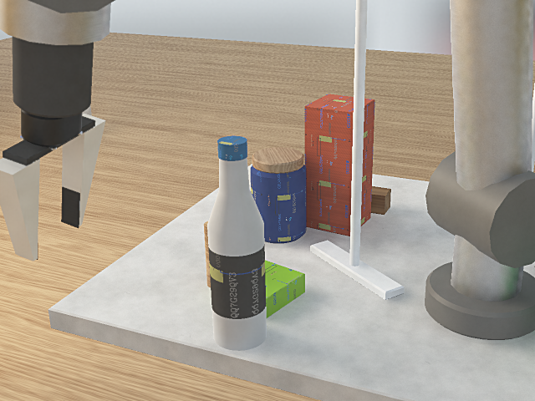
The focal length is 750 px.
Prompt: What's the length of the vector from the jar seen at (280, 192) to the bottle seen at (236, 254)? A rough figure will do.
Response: 267 millimetres

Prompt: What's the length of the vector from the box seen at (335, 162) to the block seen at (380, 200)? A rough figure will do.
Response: 132 millimetres

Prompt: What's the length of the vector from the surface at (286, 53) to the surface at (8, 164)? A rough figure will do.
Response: 5072 millimetres

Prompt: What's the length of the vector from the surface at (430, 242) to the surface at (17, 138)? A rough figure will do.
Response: 3034 millimetres

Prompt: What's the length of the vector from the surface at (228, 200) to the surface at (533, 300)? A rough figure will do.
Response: 362 millimetres

